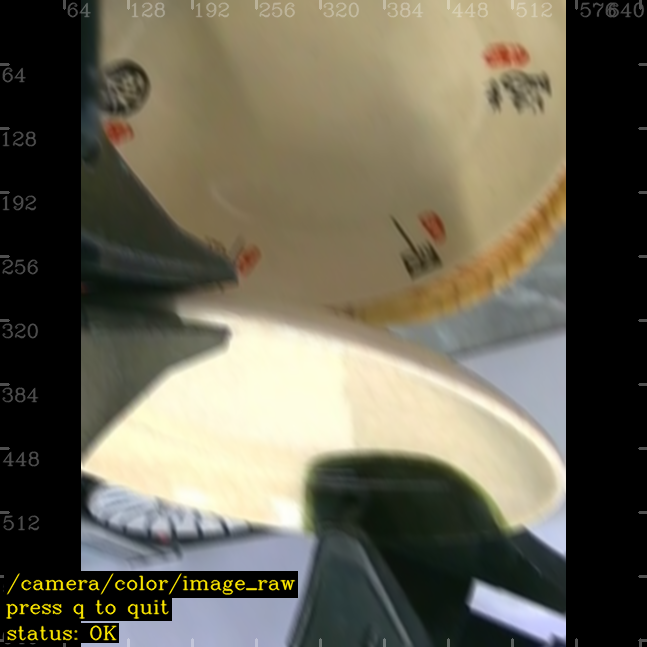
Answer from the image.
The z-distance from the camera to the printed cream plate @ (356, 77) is 200 mm.
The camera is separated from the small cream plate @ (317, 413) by 199 mm.
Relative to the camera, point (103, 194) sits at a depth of 79 mm.
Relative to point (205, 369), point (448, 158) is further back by 42 mm.
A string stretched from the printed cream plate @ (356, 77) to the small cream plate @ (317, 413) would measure 97 mm.
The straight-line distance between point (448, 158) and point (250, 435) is 110 mm.
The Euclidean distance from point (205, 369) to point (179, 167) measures 71 mm.
